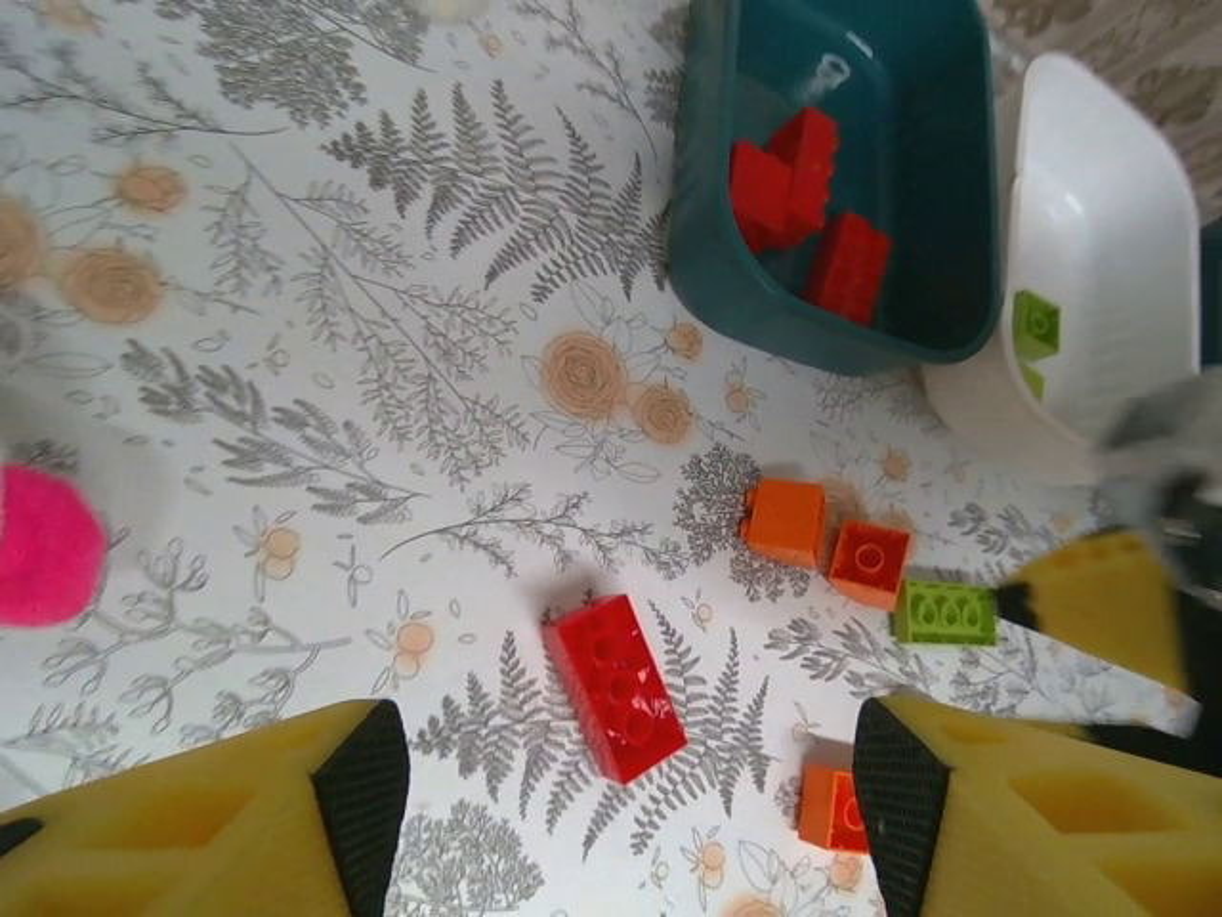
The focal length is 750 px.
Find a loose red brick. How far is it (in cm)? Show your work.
Pixel: (613, 686)
Endpoints: (581, 606), (649, 768)
Apparent size = sqrt((649 - 581)^2 + (768 - 606)^2) = 176 px
Real size ≈ 6.6 cm
Depth = focal length * real size / apparent size = 750 * 6.6 / 176 = 28.1 cm
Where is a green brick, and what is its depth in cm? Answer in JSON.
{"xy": [1035, 323], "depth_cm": 43.8}
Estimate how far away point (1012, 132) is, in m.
0.399
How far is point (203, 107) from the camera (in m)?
0.276
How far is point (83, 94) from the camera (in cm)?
25.9
